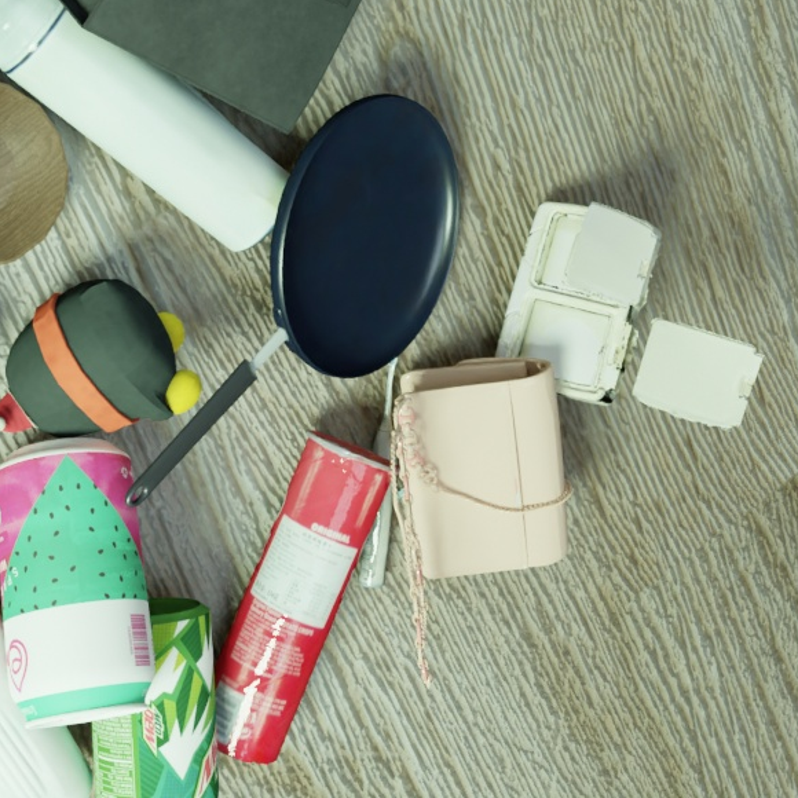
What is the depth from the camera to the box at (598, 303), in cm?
90.0
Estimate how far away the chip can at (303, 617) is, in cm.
90.7
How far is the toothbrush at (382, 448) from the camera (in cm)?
95.1
